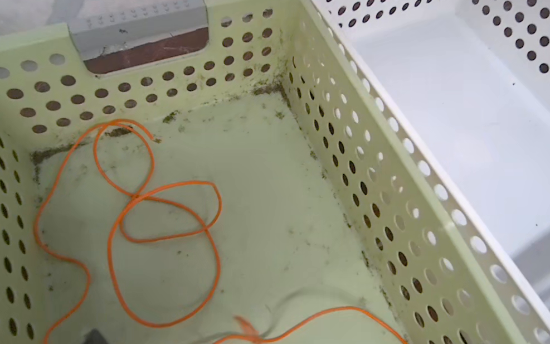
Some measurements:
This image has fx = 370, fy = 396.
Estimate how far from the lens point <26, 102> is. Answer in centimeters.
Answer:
around 23.2 cm
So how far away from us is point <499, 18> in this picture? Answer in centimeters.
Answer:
around 34.0 cm
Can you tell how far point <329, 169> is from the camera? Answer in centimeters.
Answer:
around 26.9 cm
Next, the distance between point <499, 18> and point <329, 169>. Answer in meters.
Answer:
around 0.227 m
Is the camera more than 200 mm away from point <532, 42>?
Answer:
yes
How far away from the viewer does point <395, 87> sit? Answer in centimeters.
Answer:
around 31.8 cm
